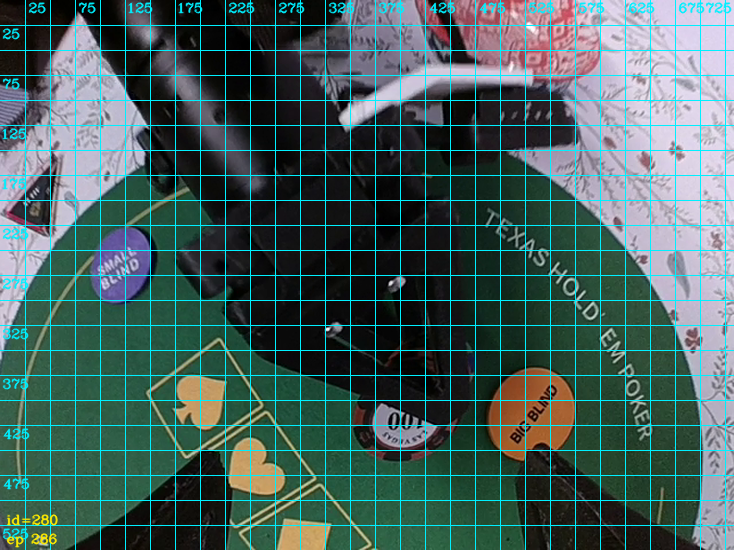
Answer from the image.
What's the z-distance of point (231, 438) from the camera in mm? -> Around 179 millimetres
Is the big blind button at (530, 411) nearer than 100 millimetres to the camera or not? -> No
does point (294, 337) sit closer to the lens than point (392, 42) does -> Yes
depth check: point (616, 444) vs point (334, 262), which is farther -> Point (616, 444)
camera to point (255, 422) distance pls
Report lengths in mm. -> Around 181 millimetres
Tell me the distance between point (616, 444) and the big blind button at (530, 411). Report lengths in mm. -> Around 62 millimetres
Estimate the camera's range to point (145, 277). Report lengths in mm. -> Around 198 millimetres
